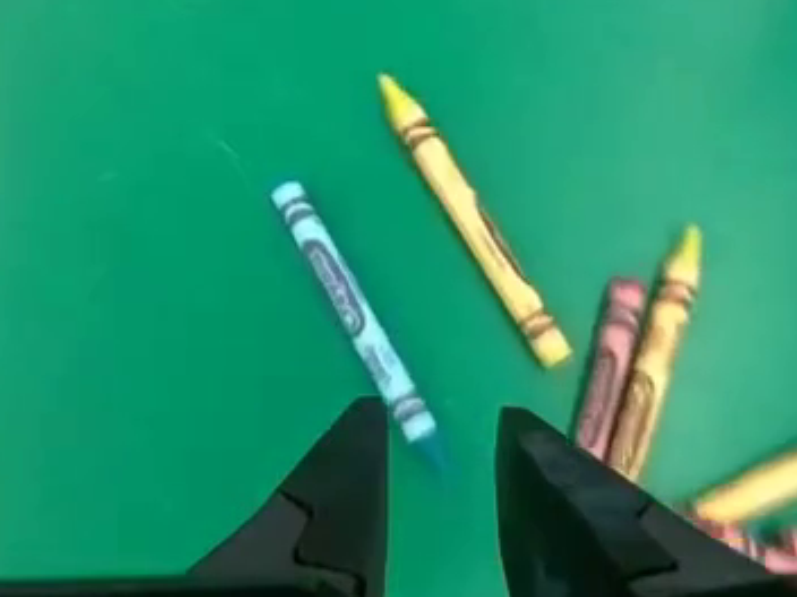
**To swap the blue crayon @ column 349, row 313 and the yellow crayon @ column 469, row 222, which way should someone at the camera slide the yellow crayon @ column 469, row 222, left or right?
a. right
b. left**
b.

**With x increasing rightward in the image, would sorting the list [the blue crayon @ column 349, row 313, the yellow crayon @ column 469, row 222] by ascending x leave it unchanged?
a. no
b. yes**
b.

